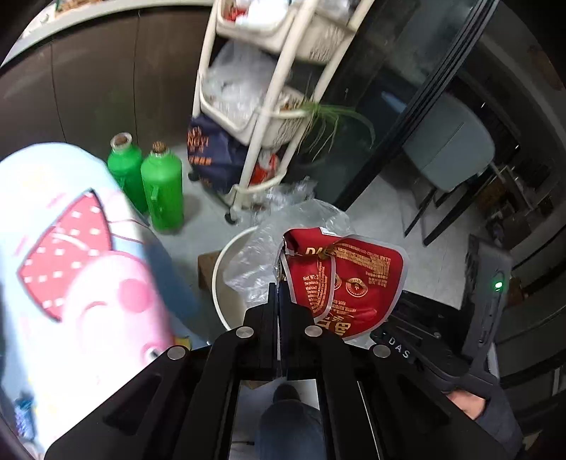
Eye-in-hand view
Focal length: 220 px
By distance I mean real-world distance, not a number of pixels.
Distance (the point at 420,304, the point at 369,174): 531 mm
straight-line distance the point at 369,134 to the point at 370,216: 750 mm
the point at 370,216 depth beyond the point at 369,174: 589 mm
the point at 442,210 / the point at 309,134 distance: 1814 mm
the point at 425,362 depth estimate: 96 mm
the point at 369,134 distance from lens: 531 mm
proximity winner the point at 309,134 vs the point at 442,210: the point at 309,134
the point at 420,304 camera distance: 177 mm
